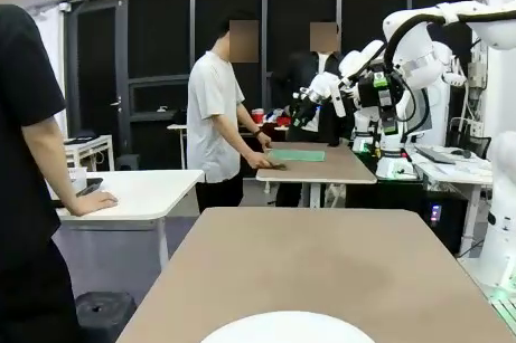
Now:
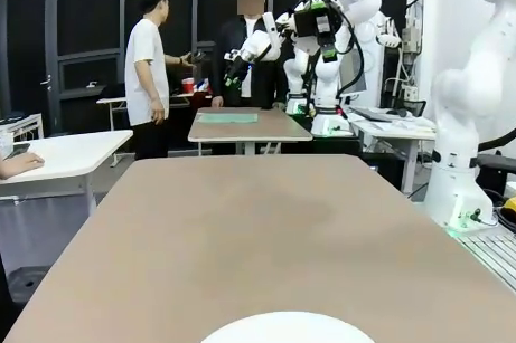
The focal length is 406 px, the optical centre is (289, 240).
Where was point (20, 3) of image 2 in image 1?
[90, 25]
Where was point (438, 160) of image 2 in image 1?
[493, 222]
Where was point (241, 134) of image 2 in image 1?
[307, 175]
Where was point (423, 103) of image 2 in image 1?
[488, 139]
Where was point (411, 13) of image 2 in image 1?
[476, 48]
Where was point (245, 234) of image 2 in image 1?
[305, 300]
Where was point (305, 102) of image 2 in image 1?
[371, 140]
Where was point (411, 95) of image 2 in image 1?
[476, 131]
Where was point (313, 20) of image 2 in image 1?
[376, 93]
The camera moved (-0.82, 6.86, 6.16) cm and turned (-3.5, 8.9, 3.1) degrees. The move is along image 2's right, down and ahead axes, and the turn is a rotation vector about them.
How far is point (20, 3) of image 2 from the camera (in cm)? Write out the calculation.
Same point in image 1: (90, 25)
Lens distortion: too large to triangulate
Depth by eye ≈ 335.4 cm
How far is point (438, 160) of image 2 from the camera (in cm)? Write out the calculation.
Same point in image 1: (493, 222)
Lens distortion: too large to triangulate
Depth by eye ≈ 93.3 cm
